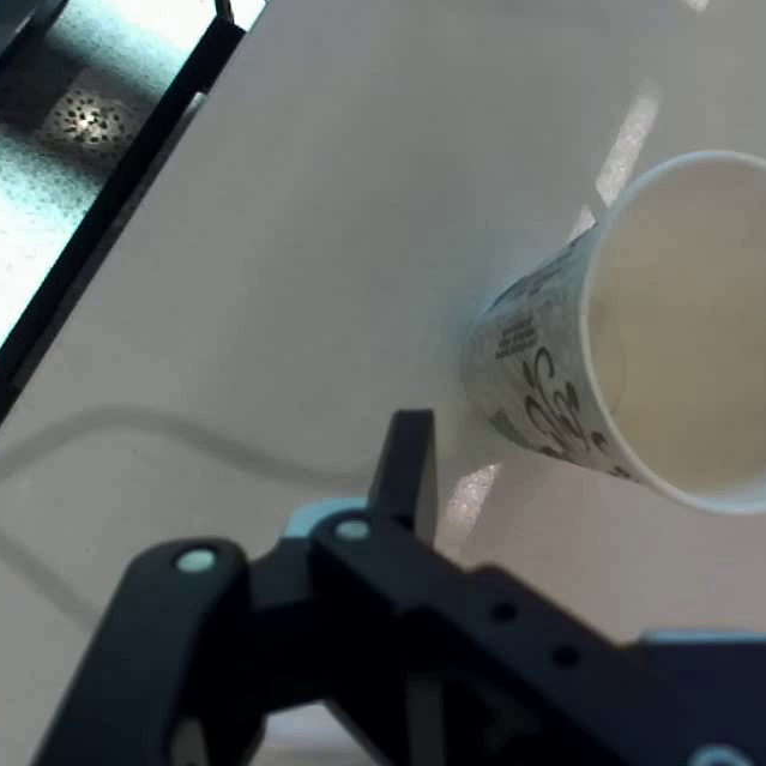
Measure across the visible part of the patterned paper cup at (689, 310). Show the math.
Actual size ≈ 8.3 cm
Endpoints: (630, 478), (744, 155)
Size in the image = √((744 − 630)² + (478 − 155)²) = 343 px
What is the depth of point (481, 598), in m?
0.094
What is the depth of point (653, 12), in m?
0.354
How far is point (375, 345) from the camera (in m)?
0.294
